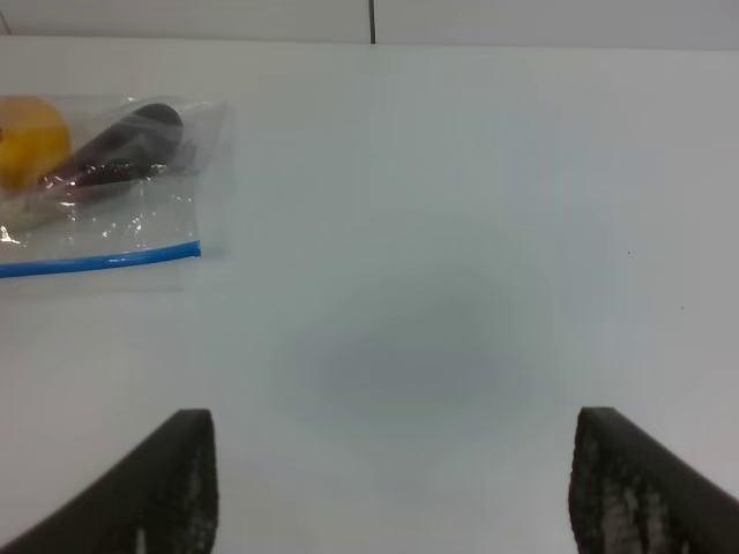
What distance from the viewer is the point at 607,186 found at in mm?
555

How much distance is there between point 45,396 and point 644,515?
0.407 metres

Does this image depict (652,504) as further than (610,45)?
No

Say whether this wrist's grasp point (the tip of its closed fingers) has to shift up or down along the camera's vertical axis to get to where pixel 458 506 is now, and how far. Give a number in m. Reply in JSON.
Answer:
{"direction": "down", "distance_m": 0.094}

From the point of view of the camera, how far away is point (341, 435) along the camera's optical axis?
415 millimetres

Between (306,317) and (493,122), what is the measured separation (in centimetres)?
26.0

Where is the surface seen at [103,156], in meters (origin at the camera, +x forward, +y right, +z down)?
(0.551, -0.209, -0.094)

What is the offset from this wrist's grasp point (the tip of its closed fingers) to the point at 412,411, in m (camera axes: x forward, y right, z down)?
(0.304, 0.022, 0.051)

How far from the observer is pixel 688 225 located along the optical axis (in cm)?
52.4

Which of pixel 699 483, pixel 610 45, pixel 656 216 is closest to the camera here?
pixel 699 483

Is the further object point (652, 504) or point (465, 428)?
point (465, 428)

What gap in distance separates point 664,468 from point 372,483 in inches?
11.81

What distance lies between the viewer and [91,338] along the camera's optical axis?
46.8cm

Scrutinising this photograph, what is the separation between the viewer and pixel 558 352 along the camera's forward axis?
45.1 centimetres

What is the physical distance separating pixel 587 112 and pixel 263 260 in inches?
12.46

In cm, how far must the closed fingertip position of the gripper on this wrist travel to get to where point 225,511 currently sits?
29.6

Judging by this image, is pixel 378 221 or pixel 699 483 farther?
pixel 378 221

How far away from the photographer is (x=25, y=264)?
50.2 cm

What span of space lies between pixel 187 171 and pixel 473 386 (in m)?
0.298

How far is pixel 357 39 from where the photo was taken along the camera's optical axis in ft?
2.301

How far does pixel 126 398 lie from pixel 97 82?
0.359m

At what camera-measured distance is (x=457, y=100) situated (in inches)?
24.98

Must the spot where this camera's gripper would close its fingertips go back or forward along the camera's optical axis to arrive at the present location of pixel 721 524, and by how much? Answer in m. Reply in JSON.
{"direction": "back", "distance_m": 0.022}

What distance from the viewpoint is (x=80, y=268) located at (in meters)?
0.500

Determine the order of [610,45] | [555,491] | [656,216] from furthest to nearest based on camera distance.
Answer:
[610,45] > [656,216] > [555,491]

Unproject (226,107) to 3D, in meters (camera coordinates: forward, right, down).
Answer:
(0.632, -0.130, -0.152)

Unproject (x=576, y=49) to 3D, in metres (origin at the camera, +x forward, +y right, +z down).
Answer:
(0.684, 0.197, -0.221)
